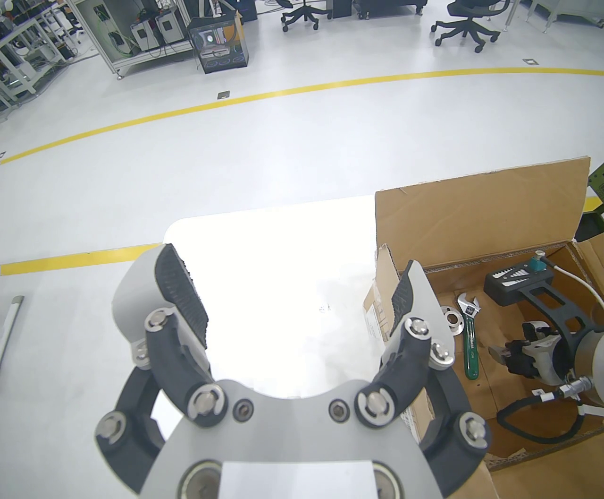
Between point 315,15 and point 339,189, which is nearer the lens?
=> Comparing point 339,189 with point 315,15, the nearer to the camera is point 339,189.
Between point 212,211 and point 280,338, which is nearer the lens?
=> Comparing point 280,338 with point 212,211, the nearer to the camera is point 280,338.
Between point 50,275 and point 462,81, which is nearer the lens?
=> Comparing point 462,81 with point 50,275, the nearer to the camera is point 50,275.
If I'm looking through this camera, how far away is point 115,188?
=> The image puts point 115,188 at a depth of 5.3 feet.
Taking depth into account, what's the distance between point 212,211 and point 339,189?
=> In the real scene, point 212,211 and point 339,189 are separated by 2.6 feet, point to point.
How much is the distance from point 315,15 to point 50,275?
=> Going straight from point 315,15 to point 50,275 covers 13.0 feet.
